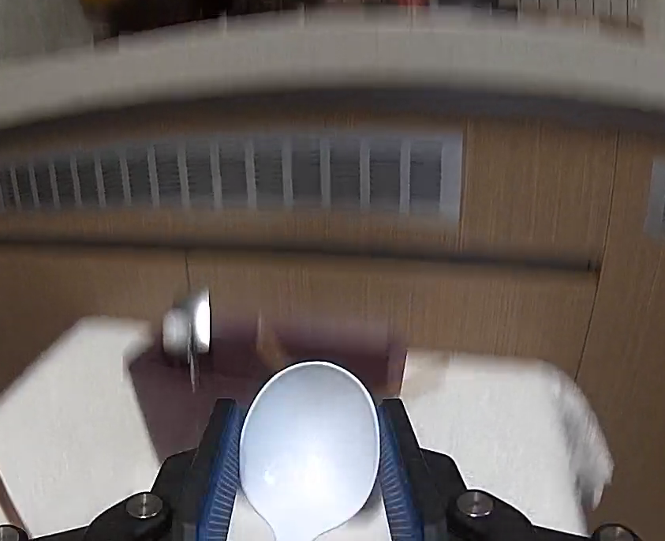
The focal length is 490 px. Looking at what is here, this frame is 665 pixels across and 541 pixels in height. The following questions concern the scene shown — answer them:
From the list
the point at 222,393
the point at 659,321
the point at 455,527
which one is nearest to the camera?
the point at 455,527

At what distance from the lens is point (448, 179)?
0.418 meters

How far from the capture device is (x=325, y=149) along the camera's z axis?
0.429 meters

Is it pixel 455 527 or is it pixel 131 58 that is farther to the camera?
pixel 131 58

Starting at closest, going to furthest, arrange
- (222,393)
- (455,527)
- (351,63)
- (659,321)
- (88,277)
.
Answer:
(455,527) < (222,393) < (351,63) < (659,321) < (88,277)

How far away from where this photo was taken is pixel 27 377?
0.441 m

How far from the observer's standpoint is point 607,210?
0.396m

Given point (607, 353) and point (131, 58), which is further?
point (607, 353)

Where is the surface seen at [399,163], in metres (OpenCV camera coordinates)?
(0.060, -0.094, 0.421)

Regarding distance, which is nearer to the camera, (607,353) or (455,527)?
(455,527)

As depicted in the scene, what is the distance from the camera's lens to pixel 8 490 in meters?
0.299

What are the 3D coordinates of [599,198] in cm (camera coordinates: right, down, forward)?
(24.4, -6.7, 39.4)

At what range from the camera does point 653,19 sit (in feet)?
2.377

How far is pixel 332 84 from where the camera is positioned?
0.403 meters

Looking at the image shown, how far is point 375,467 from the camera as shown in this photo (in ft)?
0.407

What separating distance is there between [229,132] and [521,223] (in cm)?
28.3

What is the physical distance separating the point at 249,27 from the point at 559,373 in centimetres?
44.9

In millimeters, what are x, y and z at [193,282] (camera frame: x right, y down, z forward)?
(-150, 12, 513)

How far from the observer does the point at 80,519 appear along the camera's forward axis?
285 millimetres

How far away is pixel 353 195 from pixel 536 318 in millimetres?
216

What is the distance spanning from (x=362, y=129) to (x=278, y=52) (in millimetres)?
100

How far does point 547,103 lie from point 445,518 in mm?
388

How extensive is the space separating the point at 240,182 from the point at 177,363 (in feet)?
0.632
